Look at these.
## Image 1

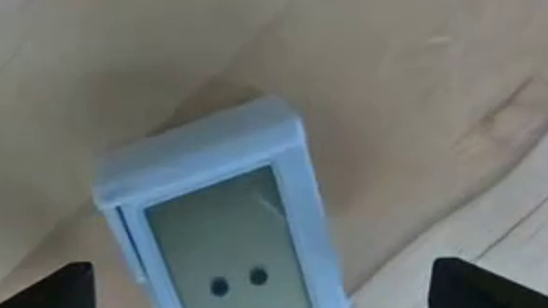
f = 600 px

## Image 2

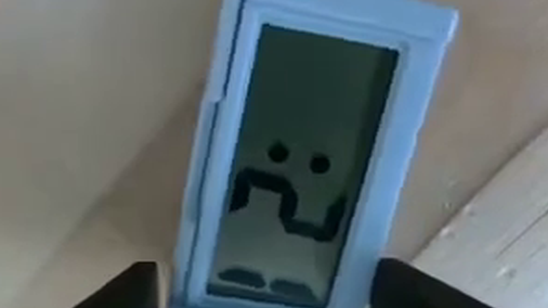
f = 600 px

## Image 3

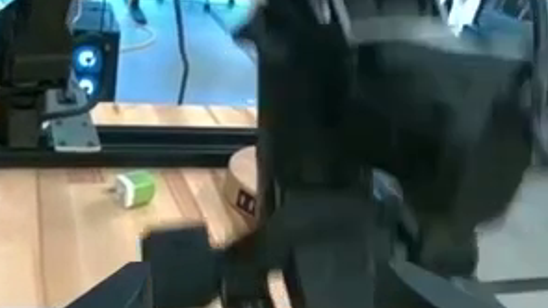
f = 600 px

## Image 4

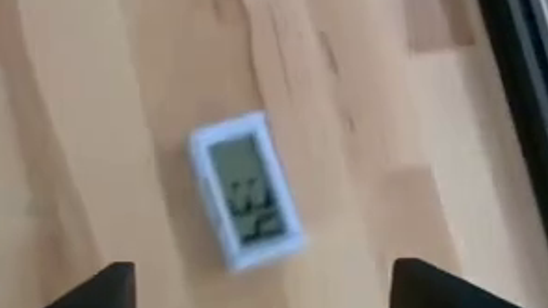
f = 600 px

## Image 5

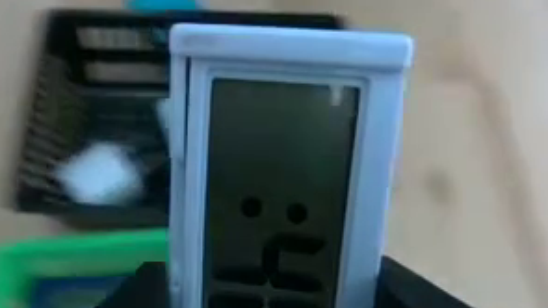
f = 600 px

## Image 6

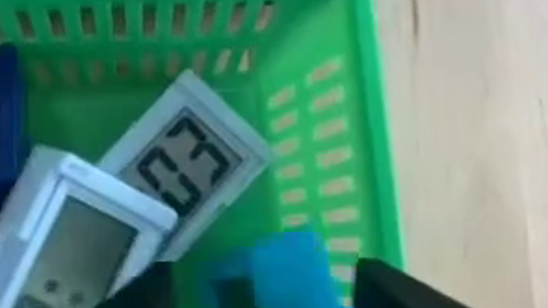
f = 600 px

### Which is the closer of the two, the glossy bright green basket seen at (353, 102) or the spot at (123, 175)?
The glossy bright green basket seen at (353, 102)

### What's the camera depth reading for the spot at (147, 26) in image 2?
10.3 centimetres

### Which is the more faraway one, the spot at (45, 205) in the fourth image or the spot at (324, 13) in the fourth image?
The spot at (324, 13) in the fourth image

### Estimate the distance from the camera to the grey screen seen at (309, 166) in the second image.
10.1 centimetres

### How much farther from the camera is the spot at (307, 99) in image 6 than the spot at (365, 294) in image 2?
5.0 centimetres

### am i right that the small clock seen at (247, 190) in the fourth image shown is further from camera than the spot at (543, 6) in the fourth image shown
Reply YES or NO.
NO

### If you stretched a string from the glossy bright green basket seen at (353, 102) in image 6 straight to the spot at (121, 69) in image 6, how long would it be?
6.5 centimetres

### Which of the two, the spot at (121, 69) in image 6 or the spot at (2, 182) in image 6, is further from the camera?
The spot at (121, 69) in image 6

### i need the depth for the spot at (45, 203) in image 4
24.5 centimetres

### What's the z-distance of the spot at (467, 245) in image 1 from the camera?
13.1 centimetres

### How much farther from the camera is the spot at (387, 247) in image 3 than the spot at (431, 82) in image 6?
8.8 centimetres

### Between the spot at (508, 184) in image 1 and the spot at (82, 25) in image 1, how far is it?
8.9 centimetres

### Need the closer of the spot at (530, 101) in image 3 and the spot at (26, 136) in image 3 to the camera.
The spot at (530, 101) in image 3

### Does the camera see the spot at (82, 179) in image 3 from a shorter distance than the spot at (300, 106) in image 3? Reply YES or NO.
NO

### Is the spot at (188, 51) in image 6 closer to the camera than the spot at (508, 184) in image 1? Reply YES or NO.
NO

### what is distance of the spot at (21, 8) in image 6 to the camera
12.8 centimetres

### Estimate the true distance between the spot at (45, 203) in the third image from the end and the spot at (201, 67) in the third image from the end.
9.2 centimetres

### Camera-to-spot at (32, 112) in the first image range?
10.0 centimetres

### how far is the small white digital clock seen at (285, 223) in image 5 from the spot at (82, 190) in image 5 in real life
21.0 centimetres

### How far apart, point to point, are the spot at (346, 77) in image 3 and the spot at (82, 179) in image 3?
45.5 centimetres

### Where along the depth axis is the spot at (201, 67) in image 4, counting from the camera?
27.8 centimetres

